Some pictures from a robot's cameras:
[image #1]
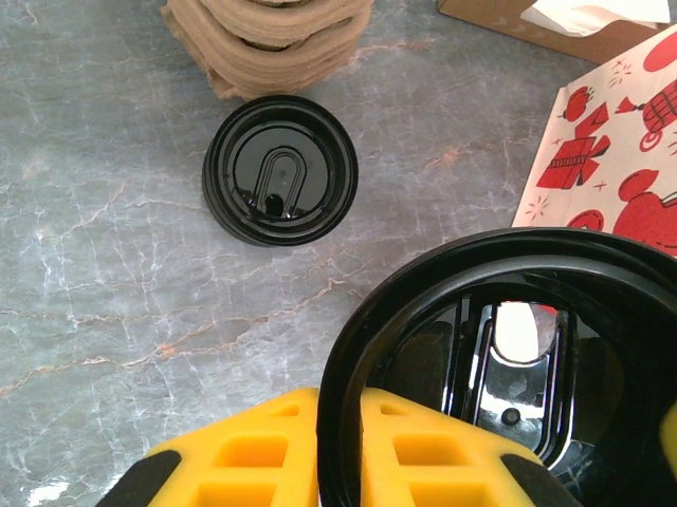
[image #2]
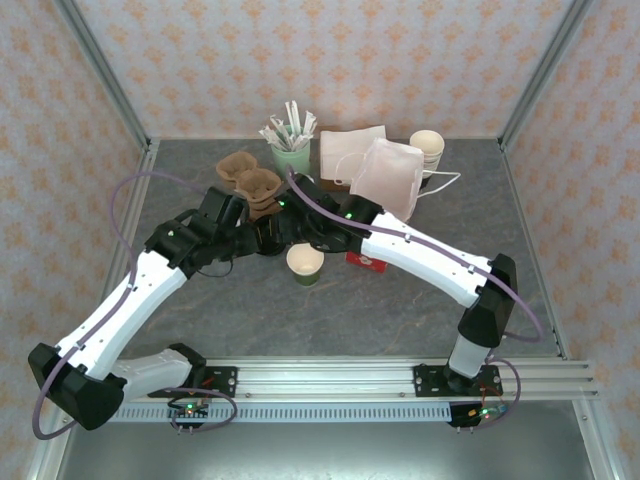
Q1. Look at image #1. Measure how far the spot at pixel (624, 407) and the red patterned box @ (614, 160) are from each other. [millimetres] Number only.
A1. 261

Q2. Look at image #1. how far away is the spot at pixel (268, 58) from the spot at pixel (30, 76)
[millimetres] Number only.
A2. 164

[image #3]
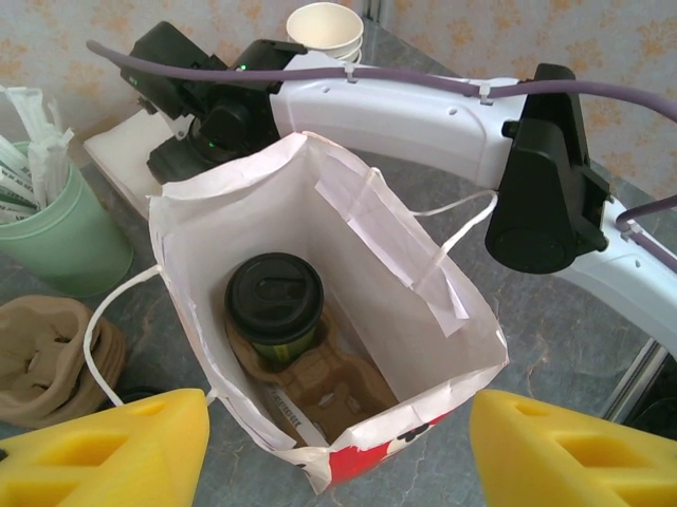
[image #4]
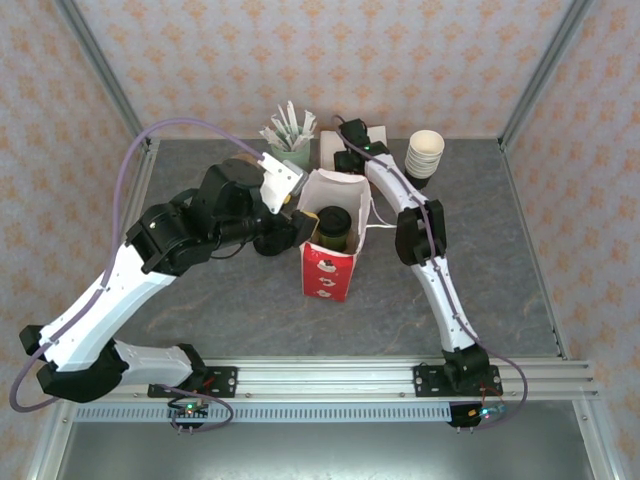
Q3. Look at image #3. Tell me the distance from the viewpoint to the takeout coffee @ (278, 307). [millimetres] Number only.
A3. 355

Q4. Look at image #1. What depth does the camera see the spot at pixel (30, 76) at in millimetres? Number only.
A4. 264

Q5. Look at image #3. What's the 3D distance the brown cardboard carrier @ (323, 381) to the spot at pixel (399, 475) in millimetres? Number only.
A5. 123

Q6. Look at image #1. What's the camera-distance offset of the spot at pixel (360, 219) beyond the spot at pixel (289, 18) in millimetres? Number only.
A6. 131

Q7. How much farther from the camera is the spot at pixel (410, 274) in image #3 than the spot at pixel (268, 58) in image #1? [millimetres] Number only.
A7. 56

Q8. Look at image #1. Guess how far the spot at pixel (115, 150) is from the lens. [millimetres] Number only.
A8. 276

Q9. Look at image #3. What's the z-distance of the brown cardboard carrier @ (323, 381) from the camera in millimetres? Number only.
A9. 422

